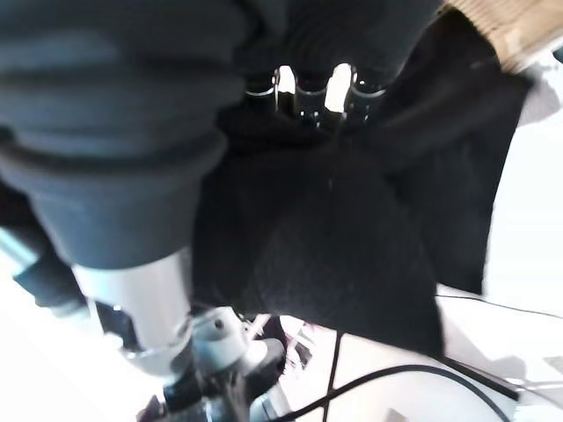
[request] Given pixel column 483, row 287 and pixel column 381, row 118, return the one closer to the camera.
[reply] Pixel column 381, row 118.
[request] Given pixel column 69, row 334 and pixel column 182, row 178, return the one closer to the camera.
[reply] Pixel column 182, row 178.
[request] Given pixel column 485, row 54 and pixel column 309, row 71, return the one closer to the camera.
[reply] Pixel column 309, row 71.
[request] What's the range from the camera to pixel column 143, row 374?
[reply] 5.0 inches.
